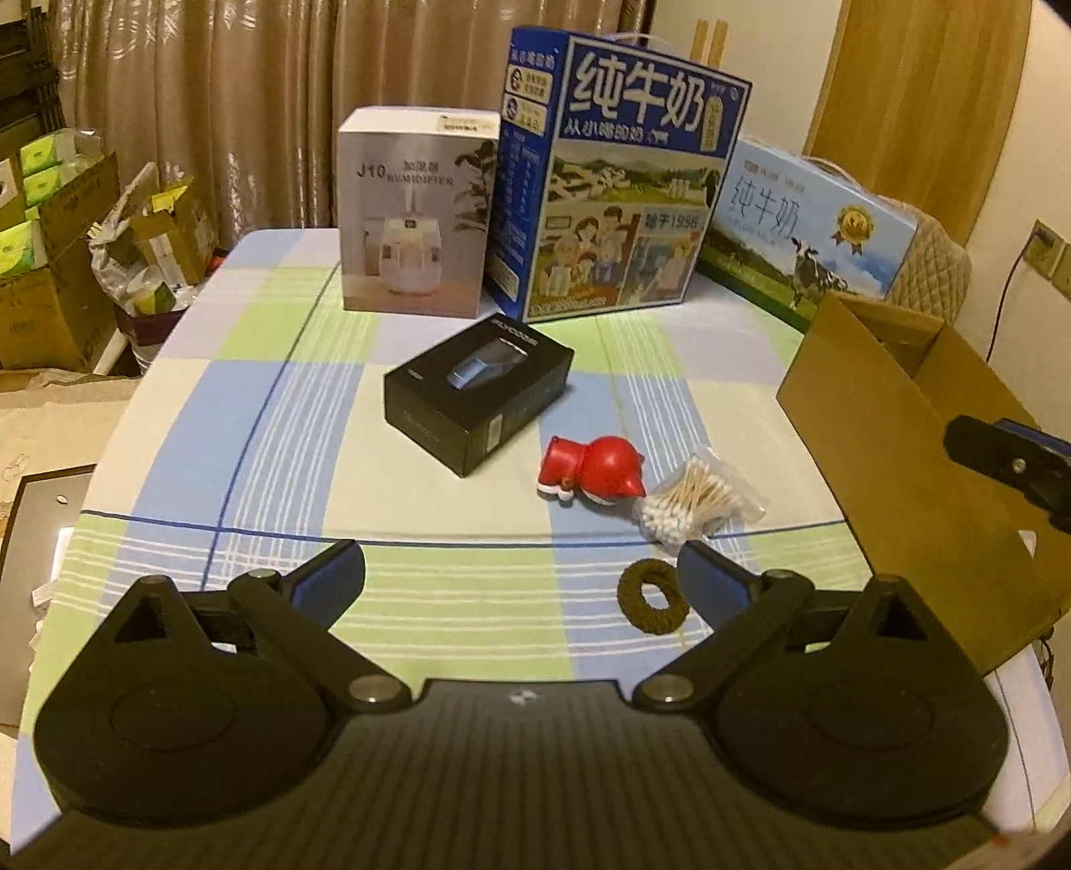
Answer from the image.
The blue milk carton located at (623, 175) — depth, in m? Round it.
0.41 meters
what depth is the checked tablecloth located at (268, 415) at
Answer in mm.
354 millimeters
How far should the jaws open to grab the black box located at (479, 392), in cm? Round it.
9 centimeters
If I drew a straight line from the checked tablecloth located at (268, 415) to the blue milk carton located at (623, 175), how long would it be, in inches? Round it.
14 inches
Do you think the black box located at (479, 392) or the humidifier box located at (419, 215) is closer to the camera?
The black box
